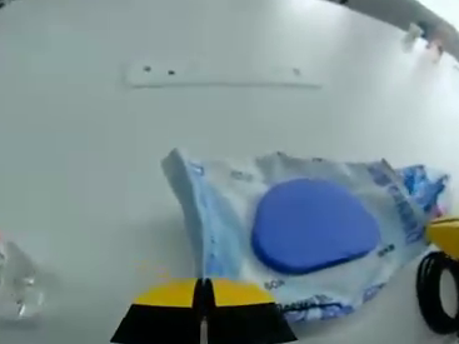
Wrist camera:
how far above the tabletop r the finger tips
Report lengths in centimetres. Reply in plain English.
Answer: I'd estimate 7.4 cm.
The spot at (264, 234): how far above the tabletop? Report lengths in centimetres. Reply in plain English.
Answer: Its height is 6.9 cm.
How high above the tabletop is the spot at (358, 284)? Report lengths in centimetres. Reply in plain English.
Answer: It's 6.1 cm up.
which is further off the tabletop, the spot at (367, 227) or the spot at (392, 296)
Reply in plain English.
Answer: It's the spot at (367, 227).
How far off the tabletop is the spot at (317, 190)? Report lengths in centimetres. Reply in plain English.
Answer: It's 6.5 cm up.
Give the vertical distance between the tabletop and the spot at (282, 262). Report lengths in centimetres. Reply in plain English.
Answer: Its height is 6.9 cm.
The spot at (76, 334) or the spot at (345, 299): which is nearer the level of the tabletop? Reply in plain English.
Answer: The spot at (76, 334) is lower.
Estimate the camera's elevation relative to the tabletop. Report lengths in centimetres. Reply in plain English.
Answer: It's 20.3 cm up.
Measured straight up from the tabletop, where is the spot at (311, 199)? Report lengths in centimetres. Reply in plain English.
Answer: Its height is 6.6 cm.
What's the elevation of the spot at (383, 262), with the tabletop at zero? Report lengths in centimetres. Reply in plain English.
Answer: It's 5.9 cm up.
